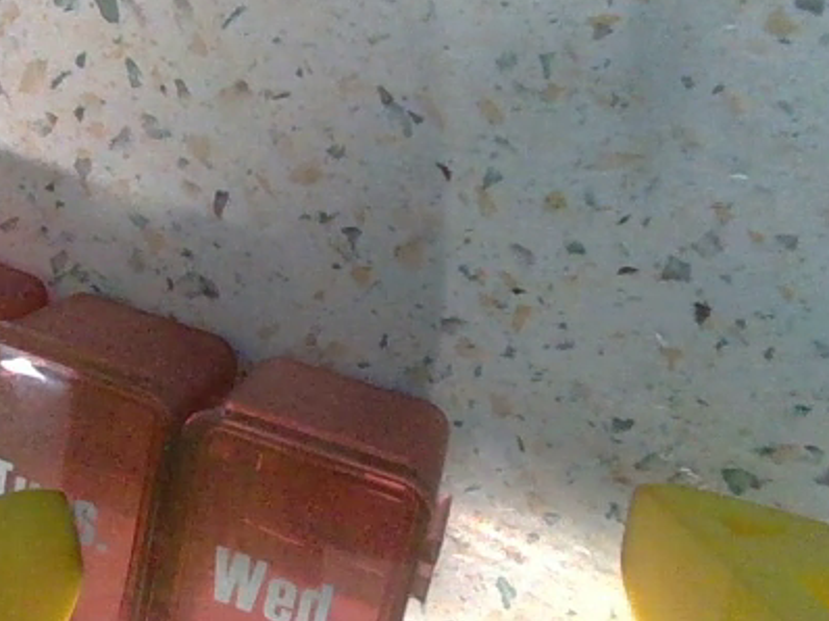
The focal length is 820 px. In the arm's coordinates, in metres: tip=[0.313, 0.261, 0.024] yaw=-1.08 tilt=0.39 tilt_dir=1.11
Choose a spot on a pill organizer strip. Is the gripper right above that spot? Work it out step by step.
Pill organizer strip: at (82, 436)
Where the gripper would land: (346, 528)
Gap right in the picture ≈ -0.027 m
Gap up in the picture ≈ 0.012 m
Picture right, in the arm's axes = (cos(yaw), sin(yaw)) = (cos(-1.08), sin(-1.08)) = (0.471, -0.882)
Picture up, in the arm's axes = (-sin(yaw), cos(yaw)) = (0.882, 0.471)
Move = gap right × picture right + gap up × picture up = -0.027 × (0.471, -0.882) + 0.012 × (0.882, 0.471) = (-0.002, 0.029) m
New position = tip + move = (0.313, 0.261) + (-0.002, 0.029) = (0.311, 0.290) m
Length of the move = √((-0.002)² + 0.029²) = 0.029 m
Lined up (within 0.02 m)? 0.029 ≥ 0.02, so no
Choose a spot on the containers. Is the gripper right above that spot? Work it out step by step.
Containers: at (82, 486)
Where the gripper would land: (346, 528)
Gap right in the picture ≈ -0.027 m
Gap up in the picture ≈ 0.007 m
Picture right, in the arm's axes = (cos(yaw), sin(yaw)) = (cos(-1.08), sin(-1.08)) = (0.471, -0.882)
Picture up, in the arm's axes = (-sin(yaw), cos(yaw)) = (0.882, 0.471)
Move = gap right × picture right + gap up × picture up = -0.027 × (0.471, -0.882) + 0.007 × (0.882, 0.471) = (-0.007, 0.027) m
New position = tip + move = (0.313, 0.261) + (-0.007, 0.027) = (0.306, 0.288) m
Length of the move = √((-0.007)² + 0.027²) = 0.028 m
Lined up (within 0.02 m)? 0.028 ≥ 0.02, so no
